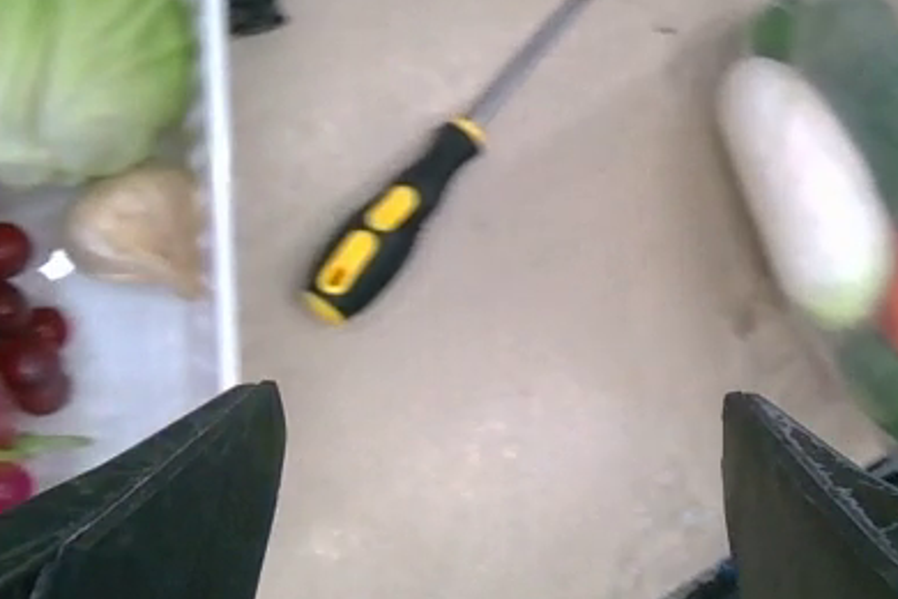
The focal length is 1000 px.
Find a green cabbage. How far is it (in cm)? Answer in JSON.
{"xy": [24, 51], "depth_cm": 29.3}
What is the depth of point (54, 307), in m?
0.376
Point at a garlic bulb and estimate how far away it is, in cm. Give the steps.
Pixel: (139, 208)
Edge pixels: (137, 169), (137, 282)
Span in pixels = 282 − 169 = 113 px
True span ≈ 3.9 cm
Depth = focal length × true span ÷ span in pixels = 1000 × 3.9 ÷ 113 = 34.5 cm
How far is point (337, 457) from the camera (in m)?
0.422
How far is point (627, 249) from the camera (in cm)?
47.7
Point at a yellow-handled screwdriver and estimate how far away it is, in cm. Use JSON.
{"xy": [369, 247], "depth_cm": 39.7}
